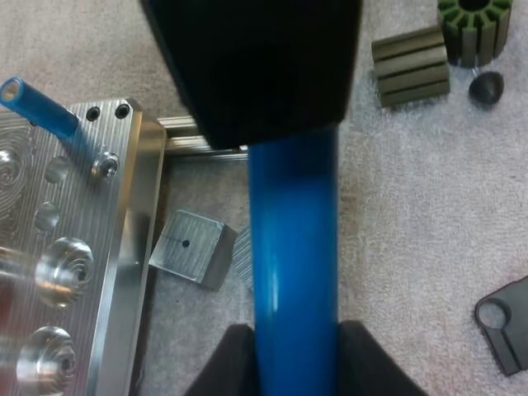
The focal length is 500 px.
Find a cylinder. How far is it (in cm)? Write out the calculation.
Pixel: (295, 248)
Edges: (252, 261), (336, 261)
Span in pixels = 336 - 252 = 84 px
Real span: about 1.5 cm
Depth = focal length * real span / span in pixels = 500 * 1.5 / 84 = 8.9 cm
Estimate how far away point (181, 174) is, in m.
0.36
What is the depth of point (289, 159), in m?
0.08
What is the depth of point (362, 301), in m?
0.29
